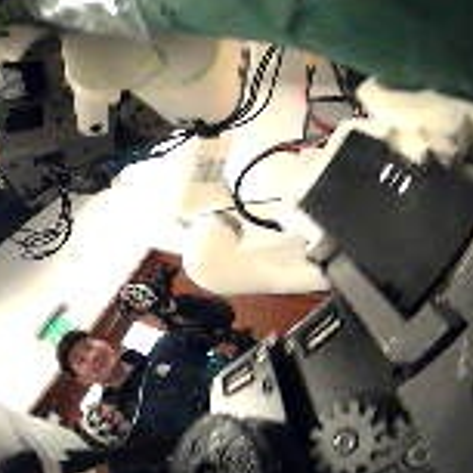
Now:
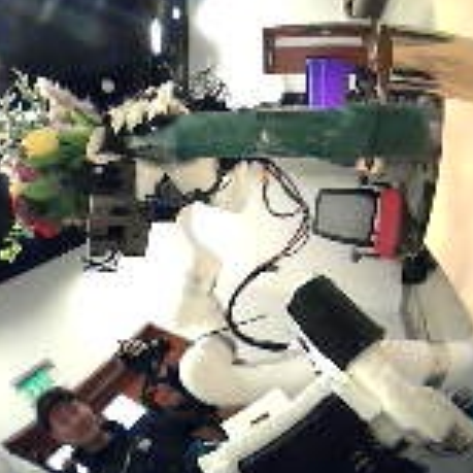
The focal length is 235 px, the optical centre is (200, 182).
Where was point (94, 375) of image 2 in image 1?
[106, 312]
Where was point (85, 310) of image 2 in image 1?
[89, 249]
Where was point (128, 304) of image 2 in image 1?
[129, 234]
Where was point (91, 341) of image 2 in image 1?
[100, 277]
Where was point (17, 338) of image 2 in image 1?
[30, 292]
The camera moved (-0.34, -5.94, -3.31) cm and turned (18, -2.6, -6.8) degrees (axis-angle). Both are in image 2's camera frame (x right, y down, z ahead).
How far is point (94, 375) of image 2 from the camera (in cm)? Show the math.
In image 1: (106, 312)
Lens distortion: too large to triangulate
Estimated depth ≈ 123.2 cm
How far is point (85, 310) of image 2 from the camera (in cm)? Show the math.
In image 1: (89, 249)
Lens distortion: too large to triangulate
Estimated depth ≈ 180.8 cm
